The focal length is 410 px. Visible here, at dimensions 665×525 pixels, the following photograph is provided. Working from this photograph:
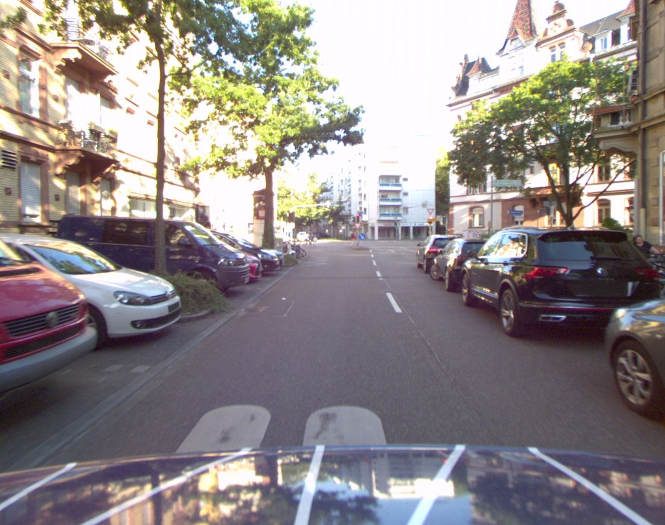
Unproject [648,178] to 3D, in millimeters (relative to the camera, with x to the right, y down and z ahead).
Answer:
(9601, -2582, 12774)

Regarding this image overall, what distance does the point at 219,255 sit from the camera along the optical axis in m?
10.0

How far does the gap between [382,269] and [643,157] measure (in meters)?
10.0

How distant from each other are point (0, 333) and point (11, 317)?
0.23m

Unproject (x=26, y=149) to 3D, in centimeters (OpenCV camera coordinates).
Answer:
(-1037, -384, 1348)

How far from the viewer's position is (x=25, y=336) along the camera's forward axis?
3.10 m

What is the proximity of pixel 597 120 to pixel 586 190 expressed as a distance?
27.4 m

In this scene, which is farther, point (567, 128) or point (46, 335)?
point (567, 128)

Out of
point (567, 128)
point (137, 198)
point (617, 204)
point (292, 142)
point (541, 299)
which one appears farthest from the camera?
point (617, 204)

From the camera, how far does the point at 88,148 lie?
55.5ft

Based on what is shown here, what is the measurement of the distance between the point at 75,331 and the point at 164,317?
212 cm

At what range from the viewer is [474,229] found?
159 feet

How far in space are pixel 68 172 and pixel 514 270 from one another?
15.9m

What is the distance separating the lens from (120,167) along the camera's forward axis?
1905cm

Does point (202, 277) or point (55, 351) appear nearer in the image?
point (55, 351)

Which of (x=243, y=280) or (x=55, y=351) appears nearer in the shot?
(x=55, y=351)

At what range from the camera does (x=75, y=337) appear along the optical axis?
3759 millimetres

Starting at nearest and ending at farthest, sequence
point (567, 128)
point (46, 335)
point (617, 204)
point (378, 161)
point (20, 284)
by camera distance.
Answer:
point (46, 335), point (20, 284), point (567, 128), point (617, 204), point (378, 161)

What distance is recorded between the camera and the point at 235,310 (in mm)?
9287

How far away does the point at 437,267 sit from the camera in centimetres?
1364

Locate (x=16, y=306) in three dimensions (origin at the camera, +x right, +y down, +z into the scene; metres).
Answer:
(-2.54, 0.35, 3.27)

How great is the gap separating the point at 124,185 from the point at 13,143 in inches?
258

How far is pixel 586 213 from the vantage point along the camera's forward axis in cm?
3830
